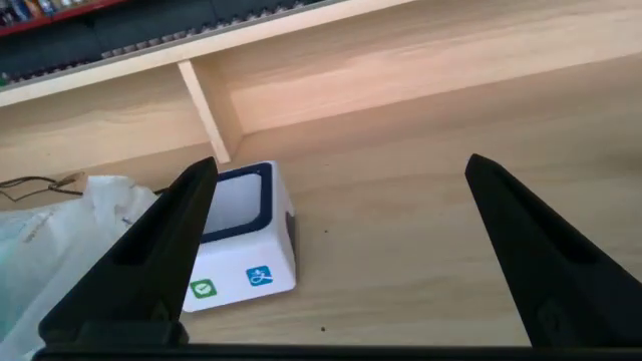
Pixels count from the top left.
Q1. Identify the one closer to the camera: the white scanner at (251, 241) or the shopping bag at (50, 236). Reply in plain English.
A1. Pretty sure it's the white scanner.

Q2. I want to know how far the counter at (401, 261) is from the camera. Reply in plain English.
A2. 26.8 centimetres, roughly.

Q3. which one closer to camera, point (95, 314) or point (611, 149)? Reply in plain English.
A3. Looks like point (95, 314).

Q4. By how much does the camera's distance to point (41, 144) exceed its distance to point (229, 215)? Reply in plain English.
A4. By about 34.7 centimetres.

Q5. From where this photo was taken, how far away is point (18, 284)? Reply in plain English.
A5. 27.2 centimetres, roughly.

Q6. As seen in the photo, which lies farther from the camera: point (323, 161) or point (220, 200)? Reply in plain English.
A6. point (323, 161)

